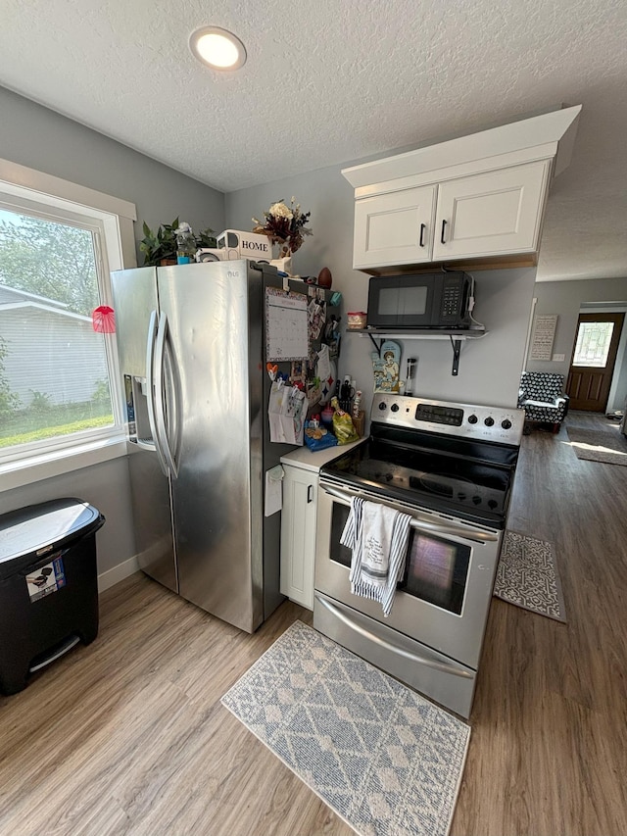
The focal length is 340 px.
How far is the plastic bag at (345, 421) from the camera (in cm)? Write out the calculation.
Edges: (333, 396), (349, 443)
Actual span: about 28.8 cm
Apparent span = sqrt((349 - 333)^2 + (443 - 396)^2) = 50 px
Distance = focal length * actual span / apparent span = 340 * 28.8 / 50 = 195.8 cm
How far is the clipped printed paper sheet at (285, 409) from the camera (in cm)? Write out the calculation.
Edges: (290, 385), (283, 444)
Actual span: about 29.4 cm
Apparent span = sqrt((290 - 283)^2 + (444 - 385)^2) = 59 px
Distance = focal length * actual span / apparent span = 340 * 29.4 / 59 = 169.4 cm
